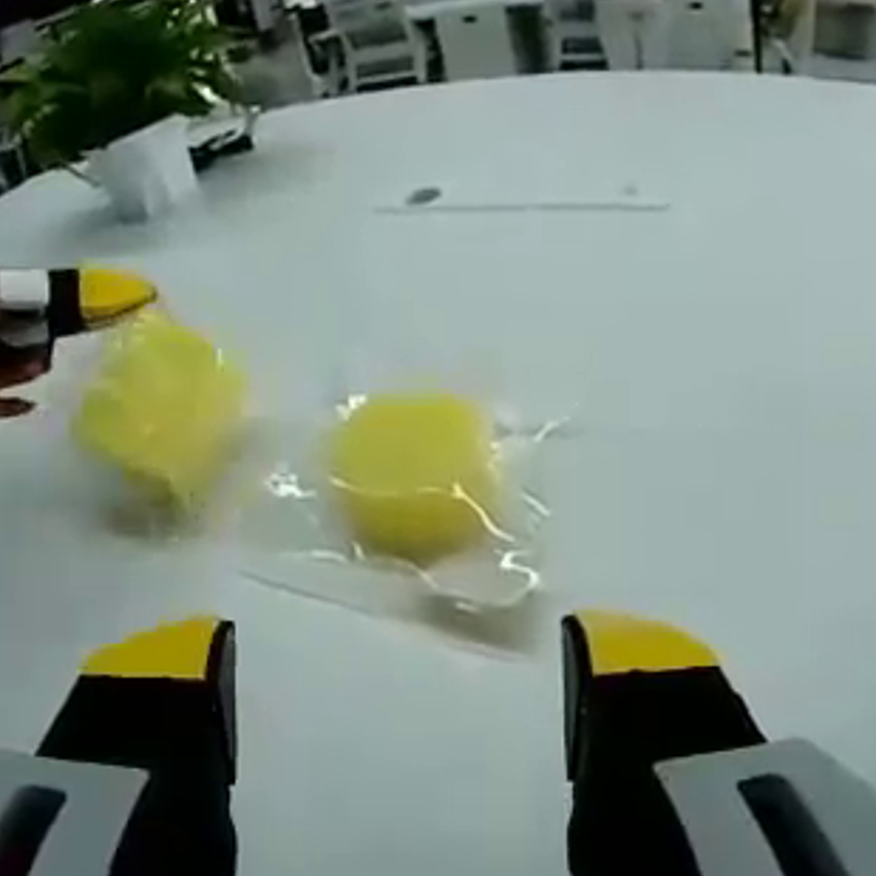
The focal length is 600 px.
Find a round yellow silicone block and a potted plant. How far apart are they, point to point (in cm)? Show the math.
Round yellow silicone block: pixel (415, 455), depth ≈ 26.7 cm
Potted plant: pixel (120, 66), depth ≈ 67.2 cm
Gap across the image ≈ 58.0 cm
Depth gap = 67.2 - 26.7 = 40.5 cm
Distance = √(gap across the image² + depth gap²) = √(58.0² + 40.5²) = 70.7 cm
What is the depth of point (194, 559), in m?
0.293
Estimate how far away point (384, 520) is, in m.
0.262
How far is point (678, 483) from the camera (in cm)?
26.2
